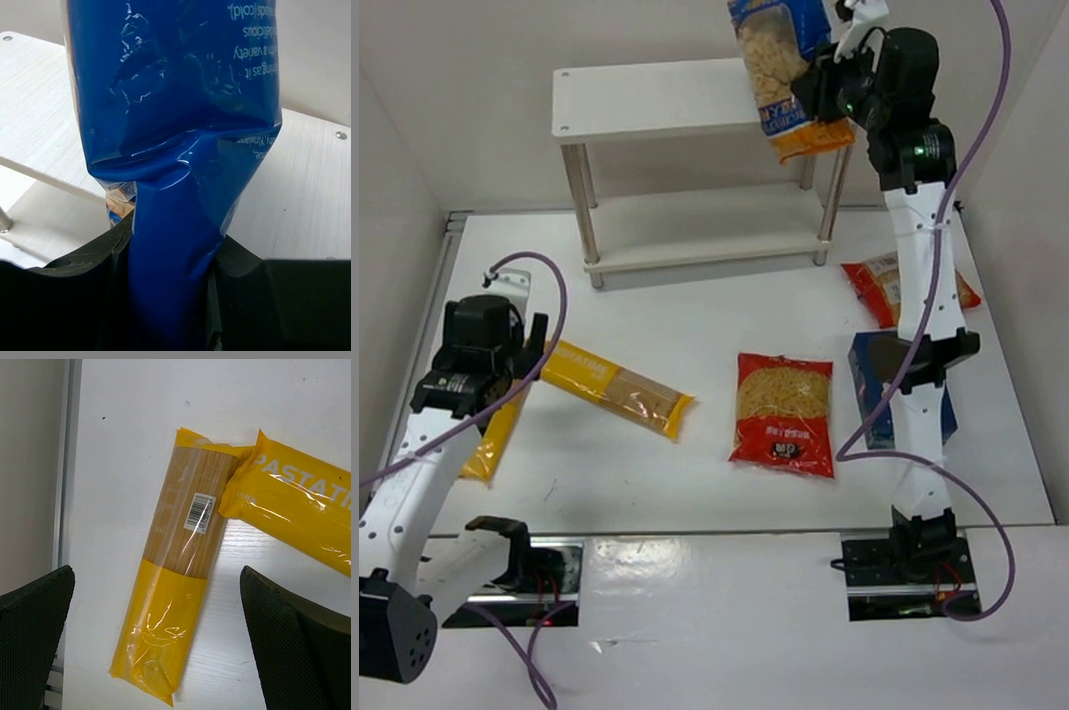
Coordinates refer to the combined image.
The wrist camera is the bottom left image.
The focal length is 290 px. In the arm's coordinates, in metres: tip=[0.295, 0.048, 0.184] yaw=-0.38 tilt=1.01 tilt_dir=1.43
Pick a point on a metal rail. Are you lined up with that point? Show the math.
Metal rail: pixel (66, 461)
Where the gripper would land if it went straight down: (217, 565)
Offset right in the picture ≈ -0.213 m
Offset up in the picture ≈ 0.143 m
Picture right, in the arm's axes = (cos(yaw), sin(yaw)) = (cos(-0.38), sin(-0.38)) = (0.929, -0.371)
Picture up, in the arm's axes = (-sin(yaw), cos(yaw)) = (0.371, 0.929)
Move = offset right · picture right + offset up · picture up = -0.213 · (0.929, -0.371) + 0.143 · (0.371, 0.929) = (-0.145, 0.212) m
Goal = tip + move = (0.295, 0.048) + (-0.145, 0.212) = (0.150, 0.260) m
Distance to move = √((-0.145)² + 0.212²) = 0.257 m
Lined up (within 0.02 m)? 0.257 ≥ 0.02, so no
